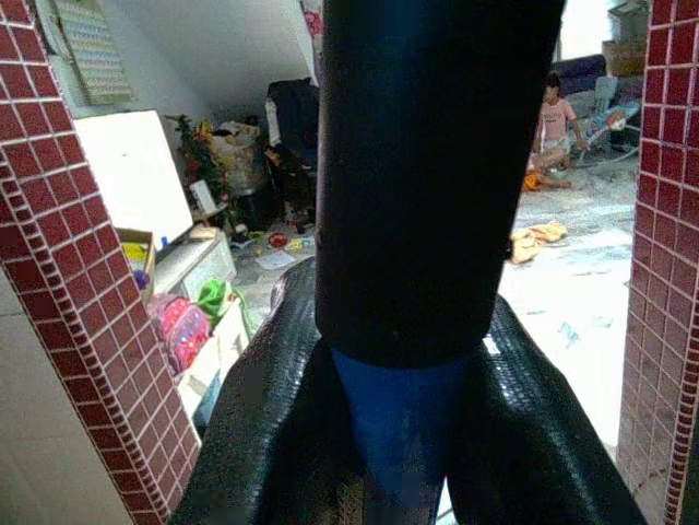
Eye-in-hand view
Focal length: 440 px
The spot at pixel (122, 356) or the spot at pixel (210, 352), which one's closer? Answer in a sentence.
The spot at pixel (122, 356) is closer.
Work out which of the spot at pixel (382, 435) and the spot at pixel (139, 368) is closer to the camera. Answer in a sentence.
The spot at pixel (382, 435) sits closer.
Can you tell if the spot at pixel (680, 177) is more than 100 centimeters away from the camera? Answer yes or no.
no
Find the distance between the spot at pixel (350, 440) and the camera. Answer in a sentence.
It's 6.5 centimeters away.
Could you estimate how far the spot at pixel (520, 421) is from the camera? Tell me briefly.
Roughly 5.7 centimeters from the viewpoint.
